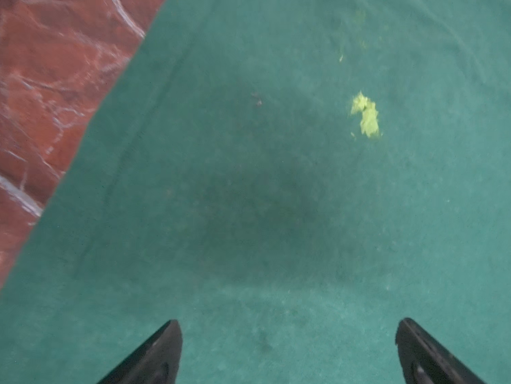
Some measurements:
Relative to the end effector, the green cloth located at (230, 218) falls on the left.
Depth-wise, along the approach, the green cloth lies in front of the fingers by 2.3 in.
